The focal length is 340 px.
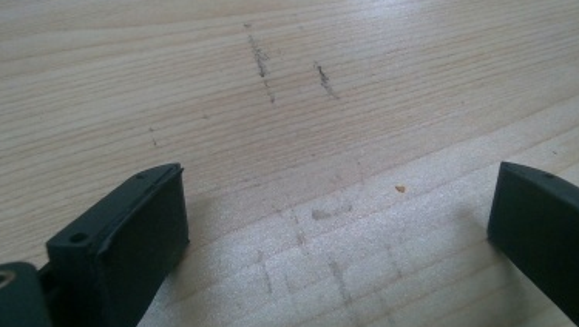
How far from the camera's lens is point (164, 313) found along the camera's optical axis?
0.092m

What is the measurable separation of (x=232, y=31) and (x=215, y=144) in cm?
5.3

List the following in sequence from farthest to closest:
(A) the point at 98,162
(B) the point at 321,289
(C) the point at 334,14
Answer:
(C) the point at 334,14
(A) the point at 98,162
(B) the point at 321,289

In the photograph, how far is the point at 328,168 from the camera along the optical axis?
0.109 metres

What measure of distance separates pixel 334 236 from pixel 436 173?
0.039m

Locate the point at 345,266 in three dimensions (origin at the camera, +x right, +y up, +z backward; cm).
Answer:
(1.6, -2.9, -9.5)

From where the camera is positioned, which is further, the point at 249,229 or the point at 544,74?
the point at 544,74

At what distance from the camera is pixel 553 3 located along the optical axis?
0.452ft

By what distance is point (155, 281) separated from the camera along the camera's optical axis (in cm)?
7.3

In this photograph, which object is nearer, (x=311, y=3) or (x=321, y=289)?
(x=321, y=289)

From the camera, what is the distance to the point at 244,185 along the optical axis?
0.107 meters

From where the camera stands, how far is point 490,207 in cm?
10.0

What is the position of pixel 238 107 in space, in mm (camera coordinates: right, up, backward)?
(-18, 20, -121)

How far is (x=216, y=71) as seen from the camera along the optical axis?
12.9cm

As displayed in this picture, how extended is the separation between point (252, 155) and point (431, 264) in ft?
0.211

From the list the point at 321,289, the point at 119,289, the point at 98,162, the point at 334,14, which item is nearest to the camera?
the point at 119,289

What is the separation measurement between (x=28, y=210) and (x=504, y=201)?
137mm

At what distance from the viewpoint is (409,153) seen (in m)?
0.110

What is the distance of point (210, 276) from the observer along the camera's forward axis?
0.313 ft

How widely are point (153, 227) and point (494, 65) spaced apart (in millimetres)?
130

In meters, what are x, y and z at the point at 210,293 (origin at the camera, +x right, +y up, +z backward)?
(-0.022, -0.036, -0.093)

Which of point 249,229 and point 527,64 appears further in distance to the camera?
point 527,64

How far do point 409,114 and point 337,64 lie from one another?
34 mm
